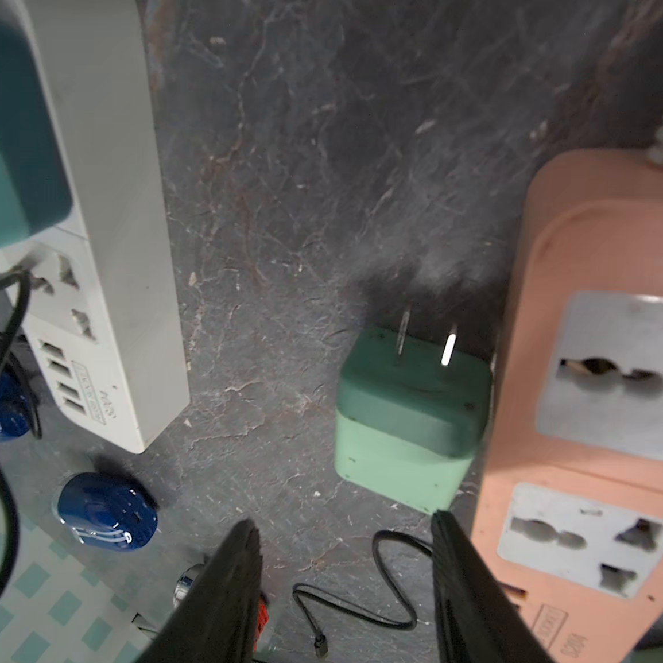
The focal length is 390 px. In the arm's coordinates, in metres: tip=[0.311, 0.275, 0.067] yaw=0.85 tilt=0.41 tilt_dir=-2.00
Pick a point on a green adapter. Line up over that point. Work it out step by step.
Green adapter: at (410, 405)
Spot straight below the gripper: (380, 461)
Error right in the image ~ 0.007 m
Error up in the image ~ 0.024 m
Image right, in the arm's axes = (cos(yaw), sin(yaw)) = (cos(0.85), sin(0.85)) = (0.660, 0.751)
Image up, in the arm's axes = (-sin(yaw), cos(yaw)) = (-0.751, 0.660)
Move = error right * image right + error up * image up = 0.007 * (0.660, 0.751) + 0.024 * (-0.751, 0.660) = (-0.013, 0.021) m
New position = tip + move = (0.311, 0.275) + (-0.013, 0.021) = (0.298, 0.296) m
Distance to move = sqrt((-0.013)**2 + 0.021**2) = 0.025 m
Lined up before moving (within 0.02 m)? 0.025 >= 0.02, so no
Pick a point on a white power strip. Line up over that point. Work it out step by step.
White power strip: at (104, 333)
Spot straight below the gripper: (380, 461)
Error right in the image ~ -0.098 m
Error up in the image ~ 0.023 m
Image right, in the arm's axes = (cos(yaw), sin(yaw)) = (cos(0.85), sin(0.85)) = (0.660, 0.751)
Image up, in the arm's axes = (-sin(yaw), cos(yaw)) = (-0.751, 0.660)
Move = error right * image right + error up * image up = -0.098 * (0.660, 0.751) + 0.023 * (-0.751, 0.660) = (-0.082, -0.058) m
New position = tip + move = (0.311, 0.275) + (-0.082, -0.058) = (0.229, 0.217) m
Distance to move = sqrt((-0.082)**2 + (-0.058)**2) = 0.100 m
Lined up before moving (within 0.02 m)? 0.100 >= 0.02, so no
